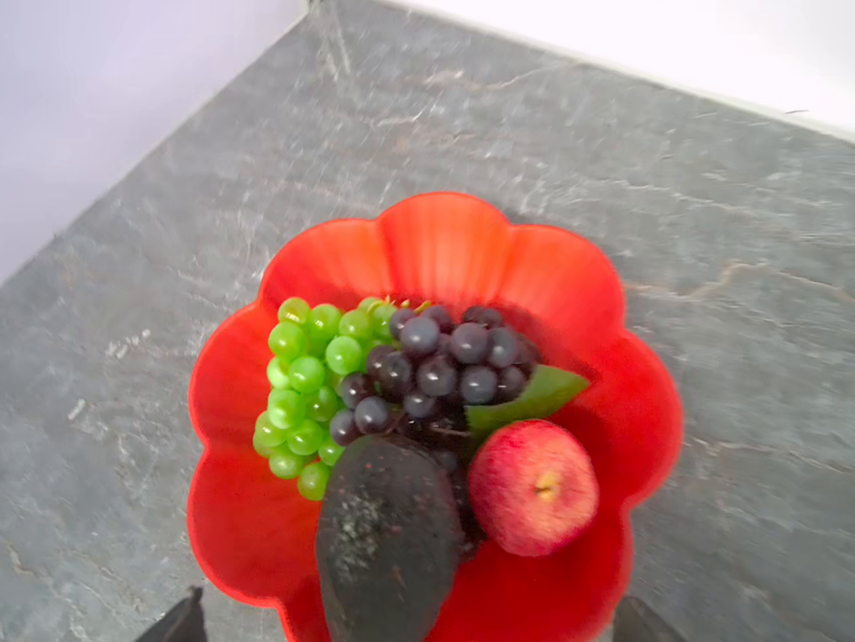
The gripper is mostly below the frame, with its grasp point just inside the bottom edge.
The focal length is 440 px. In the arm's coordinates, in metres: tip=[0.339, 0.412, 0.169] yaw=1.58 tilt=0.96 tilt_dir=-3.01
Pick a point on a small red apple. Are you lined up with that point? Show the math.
Small red apple: pixel (532, 485)
Going straight down, the gripper lands at: (441, 619)
Offset right in the image ≈ 0.040 m
Offset up in the image ≈ 0.047 m
Image right, in the arm's axes = (cos(yaw), sin(yaw)) = (cos(1.58), sin(1.58)) = (-0.009, 1.000)
Image up, in the arm's axes = (-sin(yaw), cos(yaw)) = (-1.000, -0.009)
Move = offset right · image right + offset up · image up = 0.040 · (-0.009, 1.000) + 0.047 · (-1.000, -0.009) = (-0.047, 0.040) m
Target = tip + move = (0.339, 0.412) + (-0.047, 0.040) = (0.292, 0.452) m
Length of the move = √((-0.047)² + 0.040²) = 0.062 m
Lined up (within 0.02 m)? 0.062 ≥ 0.02, so no
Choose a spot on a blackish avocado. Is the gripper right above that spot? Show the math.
Blackish avocado: pixel (385, 559)
Going straight down, the gripper lands at: (441, 619)
Offset right in the image ≈ -0.016 m
Offset up in the image ≈ 0.018 m
Image right, in the arm's axes = (cos(yaw), sin(yaw)) = (cos(1.58), sin(1.58)) = (-0.009, 1.000)
Image up, in the arm's axes = (-sin(yaw), cos(yaw)) = (-1.000, -0.009)
Move = offset right · image right + offset up · image up = -0.016 · (-0.009, 1.000) + 0.018 · (-1.000, -0.009) = (-0.018, -0.016) m
Target = tip + move = (0.339, 0.412) + (-0.018, -0.016) = (0.321, 0.396) m
Length of the move = √((-0.018)² + (-0.016)²) = 0.024 m
Lined up (within 0.02 m)? 0.024 ≥ 0.02, so no
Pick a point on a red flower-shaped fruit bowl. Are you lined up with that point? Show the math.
Red flower-shaped fruit bowl: pixel (440, 245)
Going straight down, the gripper lands at: (441, 619)
Offset right in the image ≈ 0.005 m
Offset up in the image ≈ 0.203 m
Image right, in the arm's axes = (cos(yaw), sin(yaw)) = (cos(1.58), sin(1.58)) = (-0.009, 1.000)
Image up, in the arm's axes = (-sin(yaw), cos(yaw)) = (-1.000, -0.009)
Move = offset right · image right + offset up · image up = 0.005 · (-0.009, 1.000) + 0.203 · (-1.000, -0.009) = (-0.203, 0.003) m
Target = tip + move = (0.339, 0.412) + (-0.203, 0.003) = (0.136, 0.415) m
Length of the move = √((-0.203)² + 0.003²) = 0.203 m
Lined up (within 0.02 m)? 0.203 ≥ 0.02, so no
